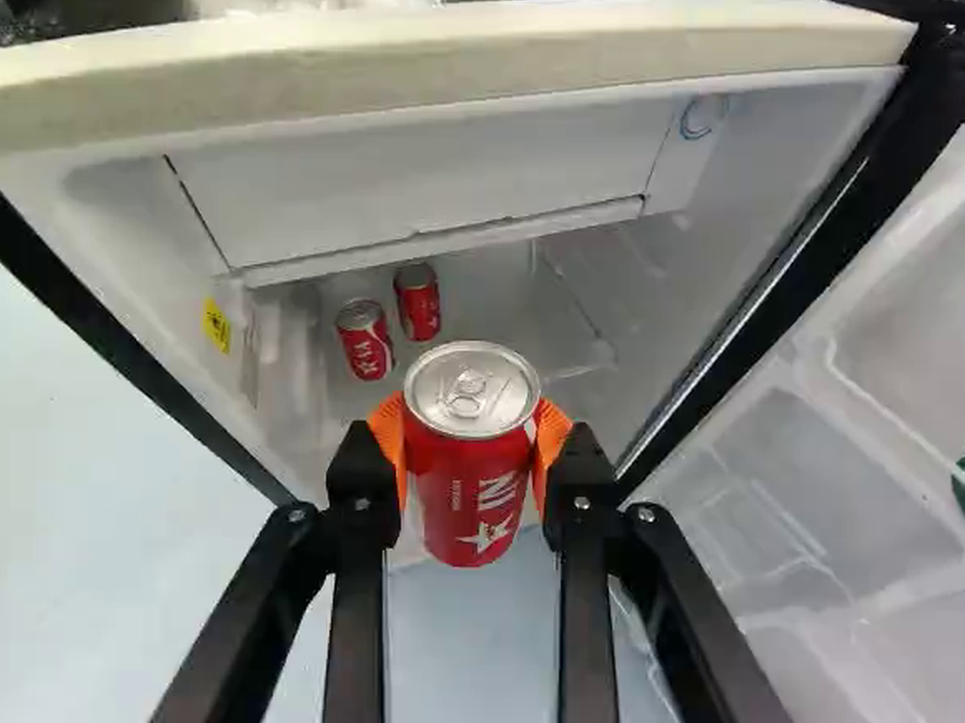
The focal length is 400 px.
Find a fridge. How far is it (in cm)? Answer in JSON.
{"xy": [709, 203], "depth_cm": 34.3}
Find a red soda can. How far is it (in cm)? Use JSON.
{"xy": [361, 323], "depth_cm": 45.8}
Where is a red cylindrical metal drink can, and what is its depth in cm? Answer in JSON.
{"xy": [471, 394], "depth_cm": 17.4}
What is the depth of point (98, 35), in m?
0.143
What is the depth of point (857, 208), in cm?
25.0
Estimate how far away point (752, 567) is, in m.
0.358
